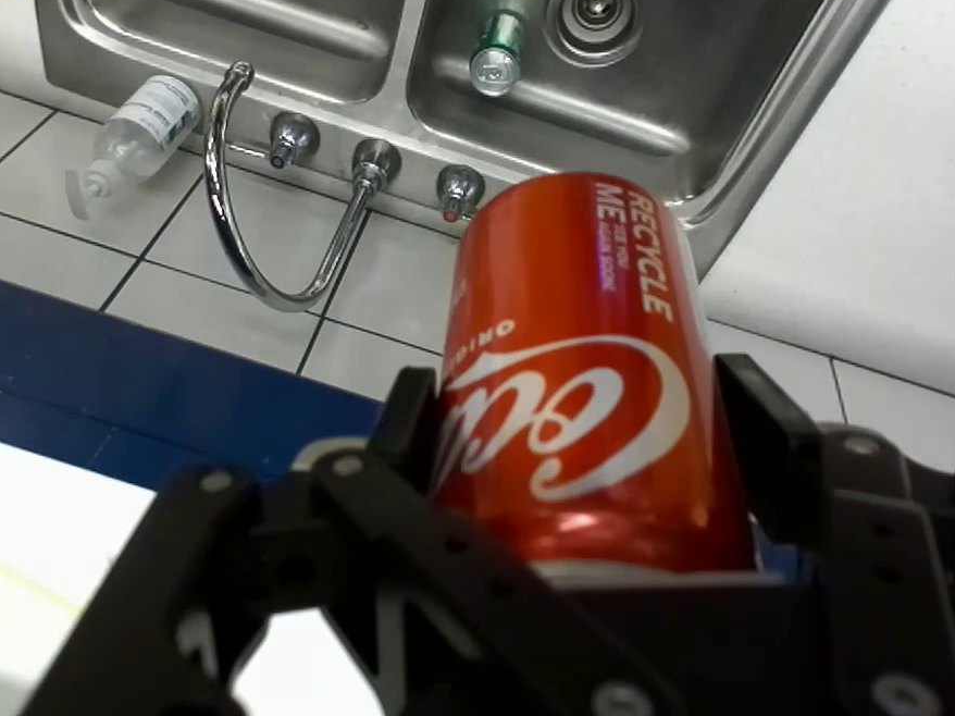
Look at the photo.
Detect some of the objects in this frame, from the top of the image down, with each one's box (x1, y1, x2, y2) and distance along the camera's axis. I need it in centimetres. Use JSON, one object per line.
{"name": "chrome faucet", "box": [204, 61, 401, 312], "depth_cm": 92.8}
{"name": "clear plastic pump bottle", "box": [66, 75, 200, 220], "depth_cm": 84.6}

